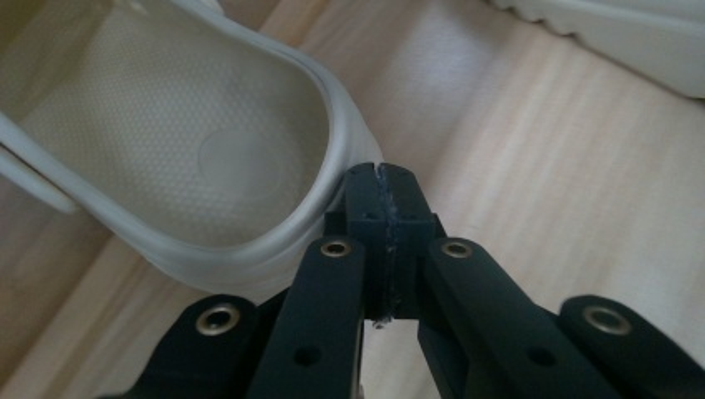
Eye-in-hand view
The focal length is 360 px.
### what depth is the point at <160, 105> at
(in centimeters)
Around 19.2cm

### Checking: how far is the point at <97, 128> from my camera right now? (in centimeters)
Around 20.0cm

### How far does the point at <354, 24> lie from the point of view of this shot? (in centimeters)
Around 19.3cm

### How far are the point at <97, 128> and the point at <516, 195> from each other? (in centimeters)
Around 22.0cm

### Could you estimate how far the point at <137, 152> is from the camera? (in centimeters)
Around 18.9cm

